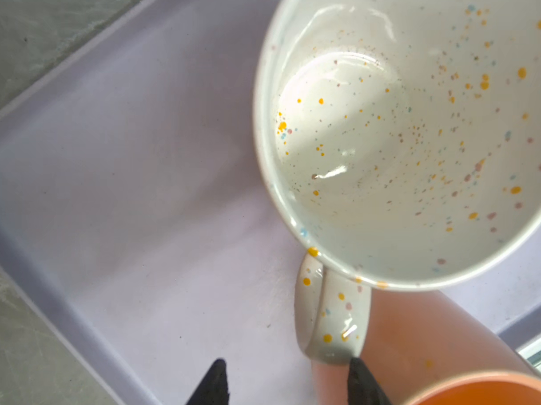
**Figure out the distance from the fingertips to the beige-yellow cup. I need it in inches. No need to be exact.**
The distance from the fingertips to the beige-yellow cup is 2 inches.

**Sighting down the gripper, is the speckled mug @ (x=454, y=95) within 2 inches of that line? Return a boolean.**
False

